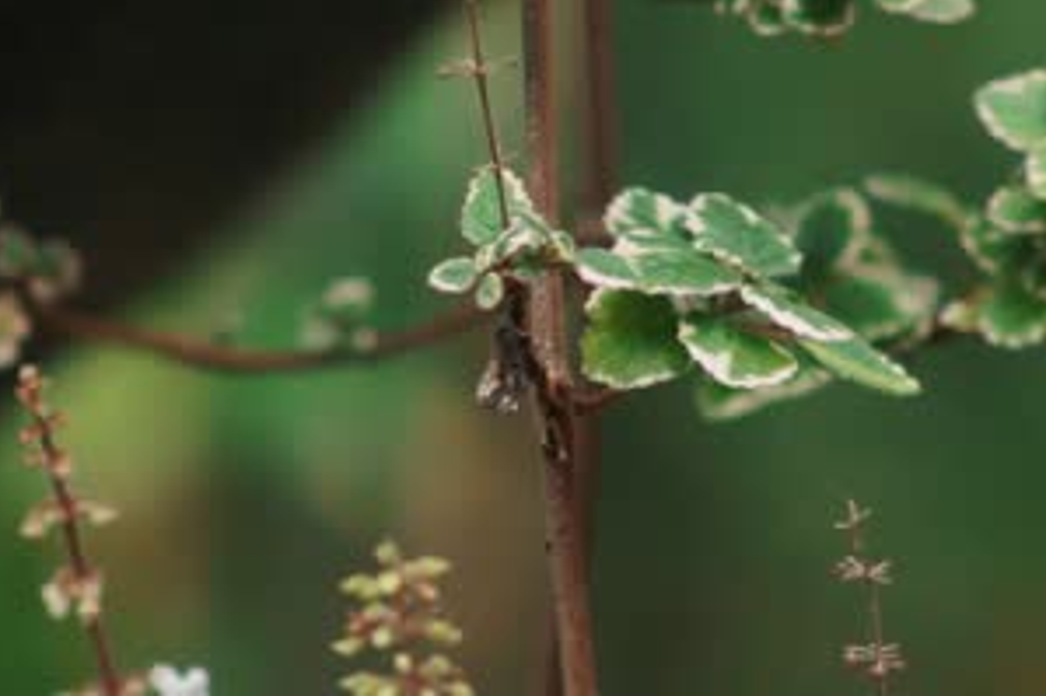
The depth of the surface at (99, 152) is 774 mm.
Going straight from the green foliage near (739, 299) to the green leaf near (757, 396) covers 82 mm.
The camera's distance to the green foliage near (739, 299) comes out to 562 mm.
